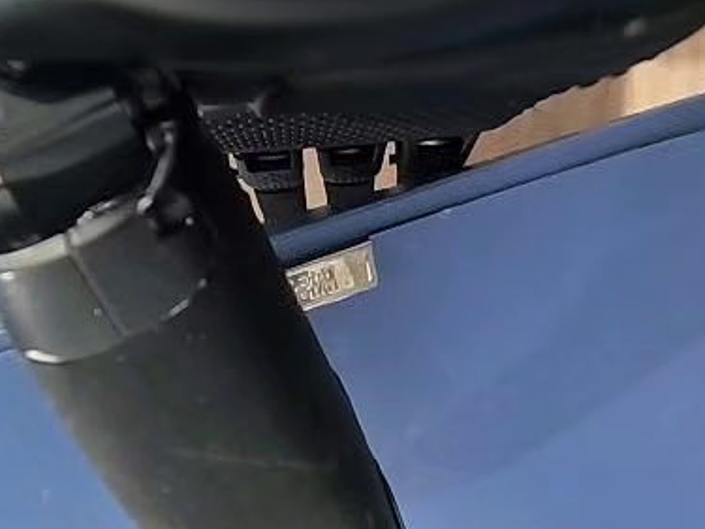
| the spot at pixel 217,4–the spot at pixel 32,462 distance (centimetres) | 9.5 |
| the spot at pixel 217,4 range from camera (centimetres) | 5.1 |
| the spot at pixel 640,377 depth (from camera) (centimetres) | 16.3 |
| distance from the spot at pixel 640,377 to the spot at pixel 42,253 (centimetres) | 15.6 |
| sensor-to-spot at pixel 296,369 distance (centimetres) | 6.9 |
